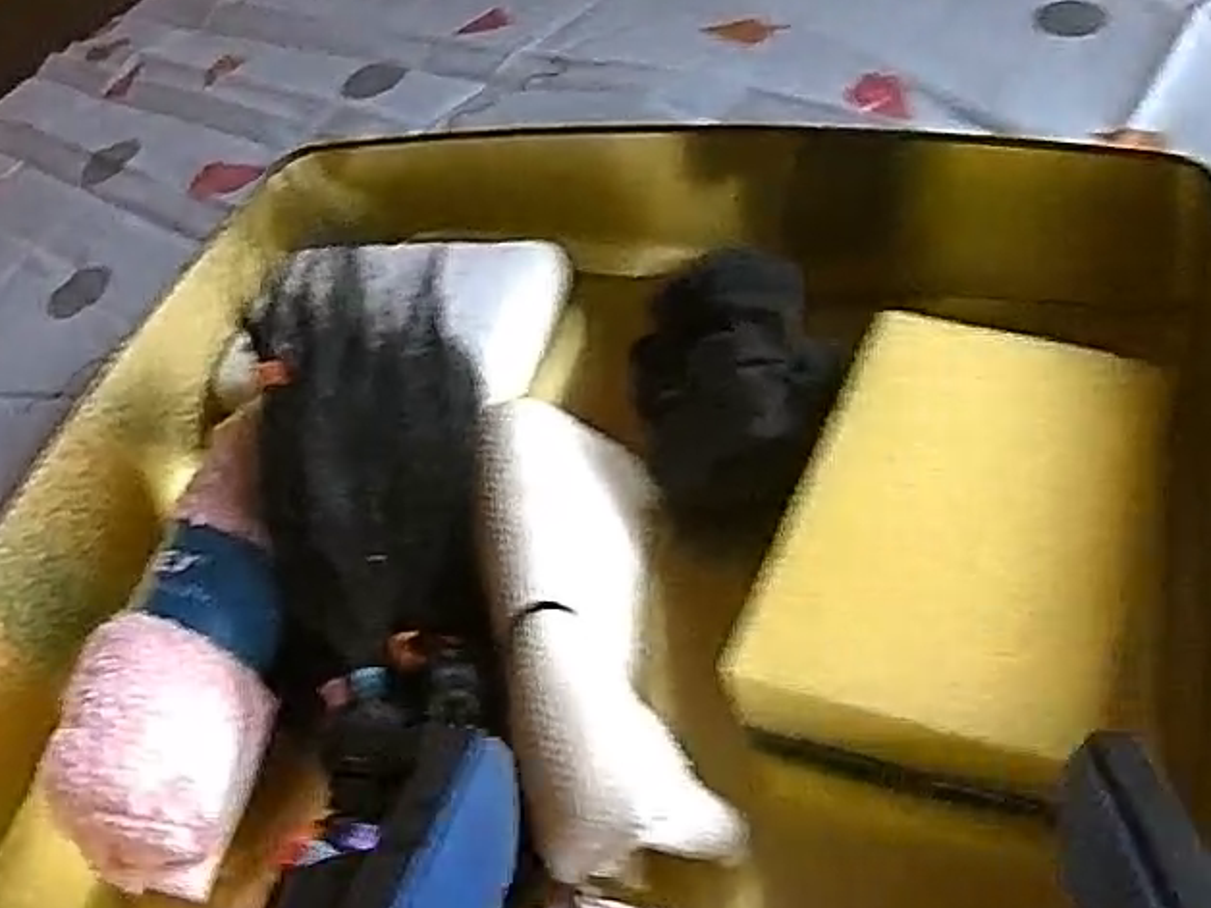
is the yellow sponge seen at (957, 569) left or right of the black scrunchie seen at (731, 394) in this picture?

Right.

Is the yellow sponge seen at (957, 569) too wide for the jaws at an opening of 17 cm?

No.

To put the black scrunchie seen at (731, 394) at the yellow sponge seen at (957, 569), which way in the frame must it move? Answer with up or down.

Down.

